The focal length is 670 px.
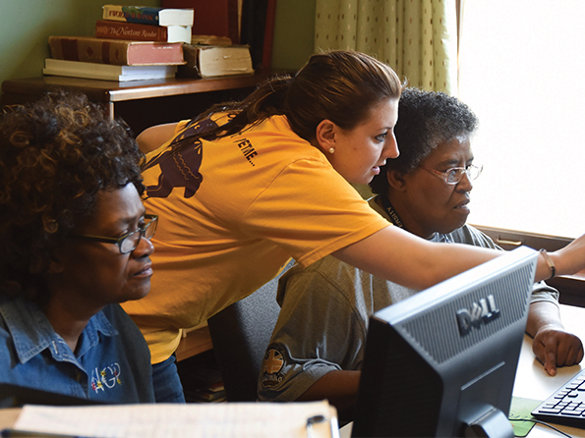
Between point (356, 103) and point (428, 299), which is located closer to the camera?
point (428, 299)

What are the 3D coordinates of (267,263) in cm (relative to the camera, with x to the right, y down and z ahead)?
(-5, 9, 136)

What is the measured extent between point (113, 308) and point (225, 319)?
0.25m

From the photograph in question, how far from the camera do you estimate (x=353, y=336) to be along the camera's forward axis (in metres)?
1.35

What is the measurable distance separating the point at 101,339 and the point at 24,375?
19cm

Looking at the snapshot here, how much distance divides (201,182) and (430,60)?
4.15ft

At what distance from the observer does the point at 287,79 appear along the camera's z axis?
1.47m

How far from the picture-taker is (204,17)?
2501mm

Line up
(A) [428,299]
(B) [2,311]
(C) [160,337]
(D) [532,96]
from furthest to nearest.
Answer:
(D) [532,96] > (C) [160,337] > (B) [2,311] > (A) [428,299]

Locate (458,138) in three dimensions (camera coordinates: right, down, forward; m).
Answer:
(0.39, -0.19, 1.59)

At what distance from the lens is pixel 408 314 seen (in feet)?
2.12

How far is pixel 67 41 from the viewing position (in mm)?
2032

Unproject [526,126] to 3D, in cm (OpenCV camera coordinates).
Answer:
(80, -32, 230)

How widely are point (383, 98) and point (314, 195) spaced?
33cm

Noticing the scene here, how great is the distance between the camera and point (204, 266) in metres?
1.30

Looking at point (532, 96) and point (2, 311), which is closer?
point (2, 311)

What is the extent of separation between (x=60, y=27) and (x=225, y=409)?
1.86 meters

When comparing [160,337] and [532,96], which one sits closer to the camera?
[160,337]

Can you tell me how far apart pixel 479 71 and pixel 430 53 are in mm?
231

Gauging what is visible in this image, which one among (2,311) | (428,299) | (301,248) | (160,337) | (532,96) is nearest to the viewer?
(428,299)

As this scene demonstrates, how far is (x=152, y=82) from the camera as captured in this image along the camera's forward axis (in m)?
1.98

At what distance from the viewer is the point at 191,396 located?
2.45m

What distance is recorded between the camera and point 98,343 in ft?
3.62
